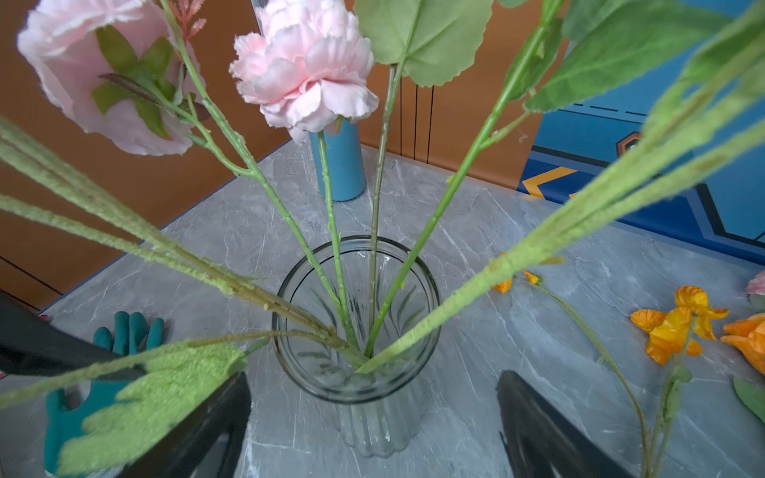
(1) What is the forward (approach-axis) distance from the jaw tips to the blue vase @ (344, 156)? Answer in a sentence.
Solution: Looking down the gripper's axis, the fingertips are behind the blue vase @ (344, 156) by 16.7 inches.
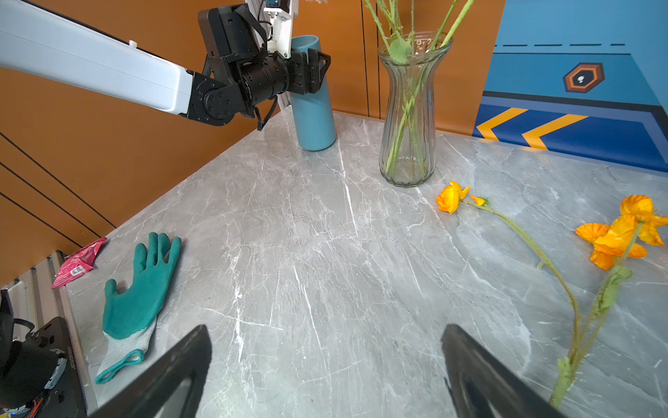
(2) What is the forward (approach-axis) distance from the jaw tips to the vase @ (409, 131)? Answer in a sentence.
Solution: Looking down the gripper's axis, the fingertips are behind the vase @ (409, 131) by 12.7 inches.
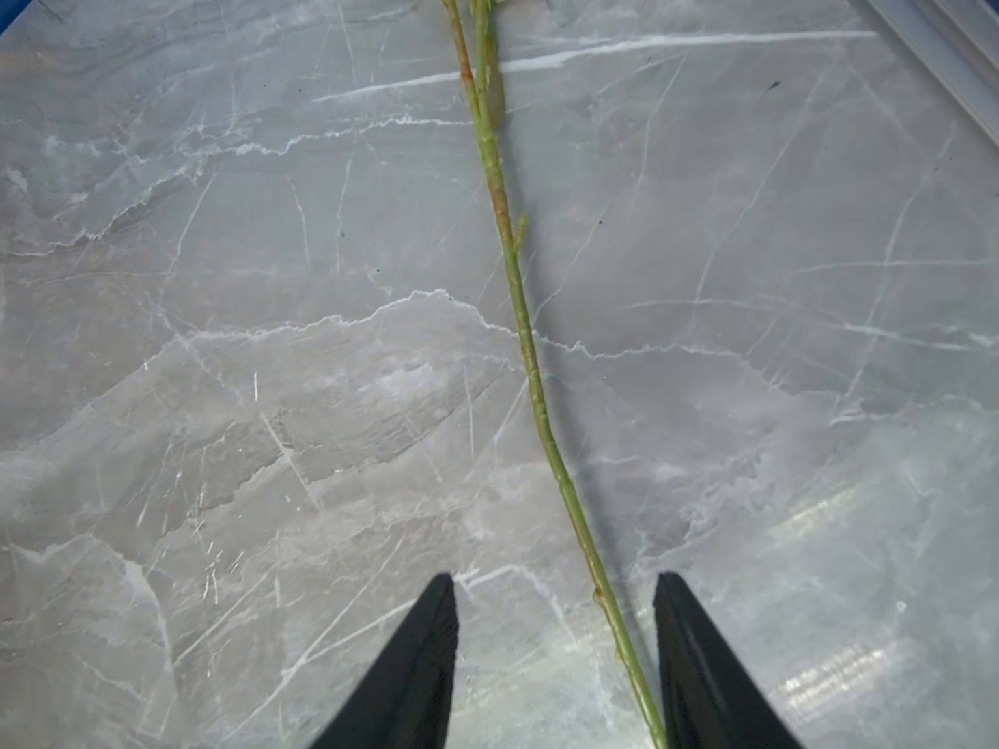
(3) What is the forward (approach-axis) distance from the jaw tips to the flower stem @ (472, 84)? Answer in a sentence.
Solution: Looking down the gripper's axis, the fingertips are behind the flower stem @ (472, 84) by 5.7 inches.
